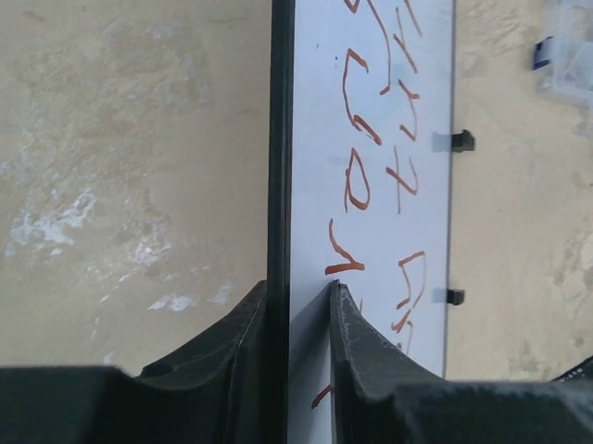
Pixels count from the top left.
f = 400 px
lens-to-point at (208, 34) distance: 0.35 metres
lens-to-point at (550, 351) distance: 0.42 metres
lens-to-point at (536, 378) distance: 0.42 metres
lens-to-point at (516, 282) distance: 0.41 metres
